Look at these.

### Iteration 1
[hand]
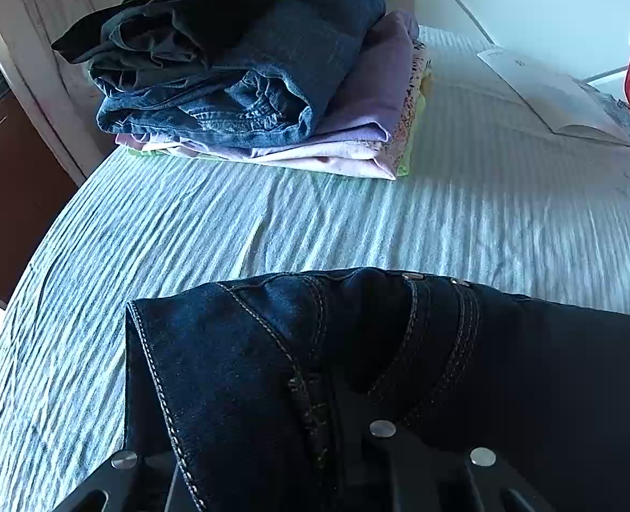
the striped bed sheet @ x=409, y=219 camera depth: 21.8 centimetres

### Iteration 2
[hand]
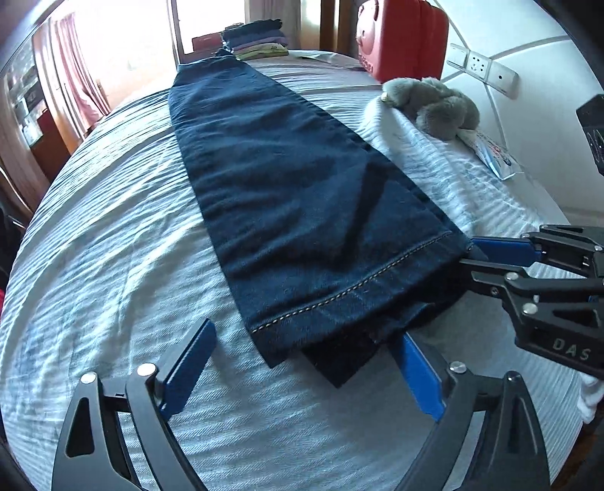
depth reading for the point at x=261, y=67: 49.1 centimetres

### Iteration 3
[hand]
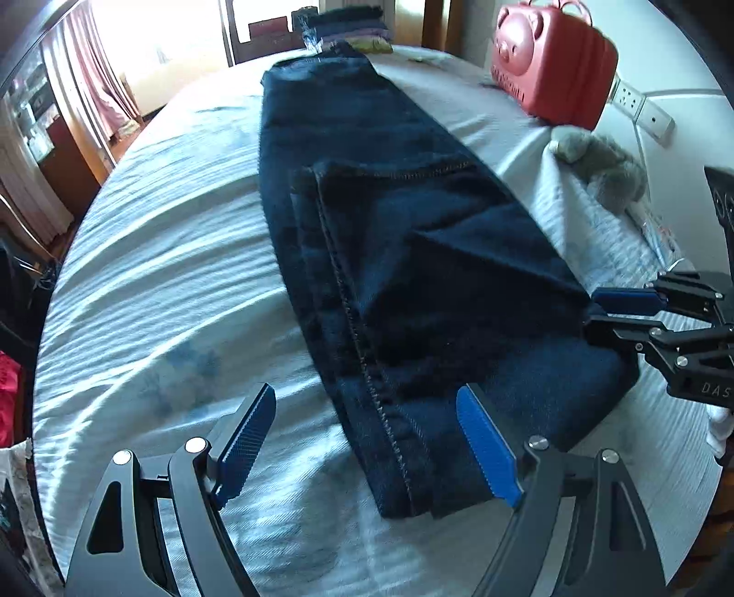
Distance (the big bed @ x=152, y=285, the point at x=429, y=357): 19.9 centimetres
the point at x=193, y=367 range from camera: 14.0 centimetres
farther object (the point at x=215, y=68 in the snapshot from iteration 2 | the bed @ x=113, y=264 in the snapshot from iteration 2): the point at x=215, y=68 in the snapshot from iteration 2
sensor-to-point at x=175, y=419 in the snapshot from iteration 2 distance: 9.2 centimetres
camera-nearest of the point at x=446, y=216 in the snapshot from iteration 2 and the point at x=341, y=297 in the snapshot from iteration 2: the point at x=341, y=297 in the snapshot from iteration 2
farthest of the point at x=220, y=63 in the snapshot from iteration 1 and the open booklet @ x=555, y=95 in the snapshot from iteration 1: the open booklet @ x=555, y=95 in the snapshot from iteration 1
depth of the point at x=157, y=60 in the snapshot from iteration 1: 15.4 centimetres
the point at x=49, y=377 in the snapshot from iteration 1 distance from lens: 17.7 centimetres
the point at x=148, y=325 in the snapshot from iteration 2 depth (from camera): 12.2 centimetres
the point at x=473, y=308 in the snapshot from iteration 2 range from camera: 12.3 centimetres
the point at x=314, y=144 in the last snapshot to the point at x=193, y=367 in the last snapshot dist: 20.0 centimetres
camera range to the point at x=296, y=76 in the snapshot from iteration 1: 16.3 centimetres
